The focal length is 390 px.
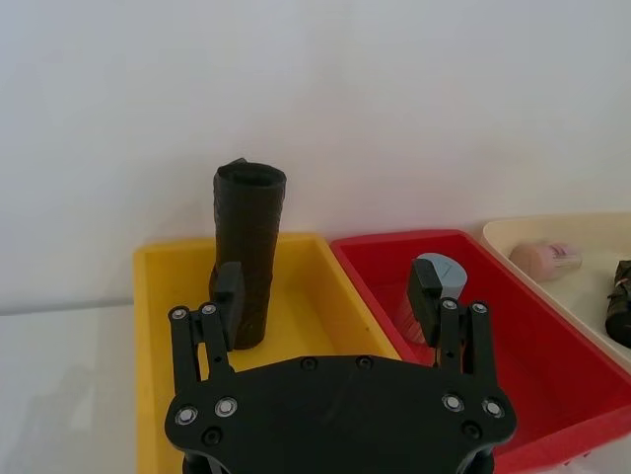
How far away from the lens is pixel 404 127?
0.380 meters

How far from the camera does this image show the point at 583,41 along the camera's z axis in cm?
38.6

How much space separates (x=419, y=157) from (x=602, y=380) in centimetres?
26.5

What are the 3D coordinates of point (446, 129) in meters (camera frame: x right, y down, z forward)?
(0.133, -0.110, 0.392)

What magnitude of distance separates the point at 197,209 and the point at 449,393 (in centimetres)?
31.7

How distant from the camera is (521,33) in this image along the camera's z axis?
36.1cm

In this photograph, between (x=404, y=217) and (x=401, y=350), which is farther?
(x=404, y=217)

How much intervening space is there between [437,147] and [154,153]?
10.83 inches

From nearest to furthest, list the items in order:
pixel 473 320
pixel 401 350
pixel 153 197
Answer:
pixel 473 320, pixel 401 350, pixel 153 197

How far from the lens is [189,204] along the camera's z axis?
14.63 inches

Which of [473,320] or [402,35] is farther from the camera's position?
[402,35]

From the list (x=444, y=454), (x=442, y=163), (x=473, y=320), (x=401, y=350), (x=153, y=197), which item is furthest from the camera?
(x=442, y=163)

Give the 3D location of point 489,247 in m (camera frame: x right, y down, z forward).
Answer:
(0.213, 0.011, 0.471)

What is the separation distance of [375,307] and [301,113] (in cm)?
18.6

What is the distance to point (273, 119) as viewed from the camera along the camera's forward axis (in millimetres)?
344

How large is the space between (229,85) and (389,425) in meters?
0.291

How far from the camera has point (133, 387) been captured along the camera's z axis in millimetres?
330

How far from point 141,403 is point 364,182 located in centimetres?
28.3

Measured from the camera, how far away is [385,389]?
0.363 feet

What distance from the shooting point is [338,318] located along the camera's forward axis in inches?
14.88

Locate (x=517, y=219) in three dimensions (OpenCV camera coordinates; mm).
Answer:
(270, -25, 515)

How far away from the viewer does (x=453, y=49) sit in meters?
0.347

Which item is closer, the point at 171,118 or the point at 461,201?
the point at 171,118
